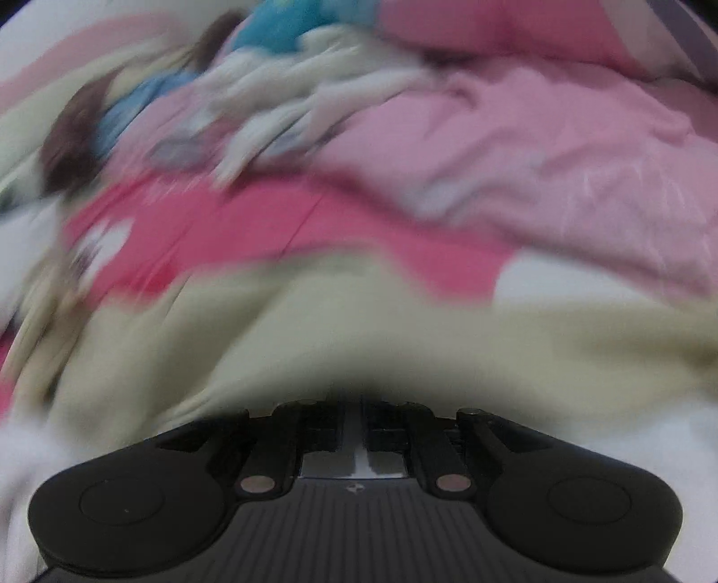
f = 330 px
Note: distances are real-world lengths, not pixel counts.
Input: How far is it from the spot at (x=494, y=118) over to the spot at (x=199, y=238)?
Output: Looks like 11.2 inches.
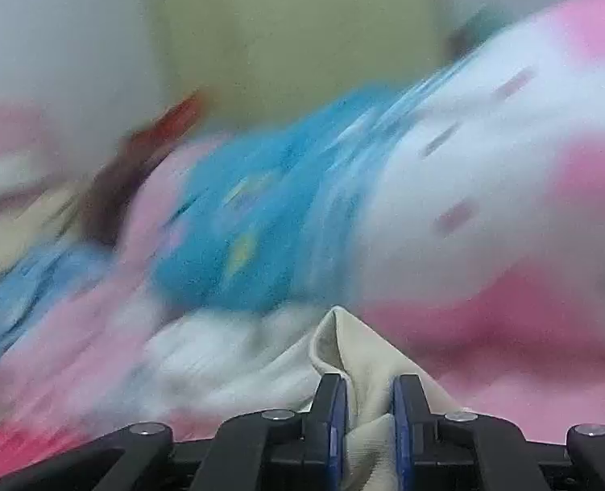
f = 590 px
Input: How far is it from the spot at (x=102, y=113) over to the spot at (x=84, y=67)?
Output: Looks like 6.6 inches.
